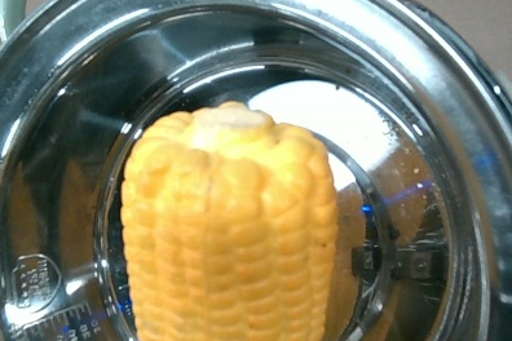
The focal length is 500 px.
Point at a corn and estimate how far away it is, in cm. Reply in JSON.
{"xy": [229, 195], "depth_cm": 9.5}
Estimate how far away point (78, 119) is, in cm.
20.1
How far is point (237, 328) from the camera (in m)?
0.105
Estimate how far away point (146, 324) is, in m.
0.113
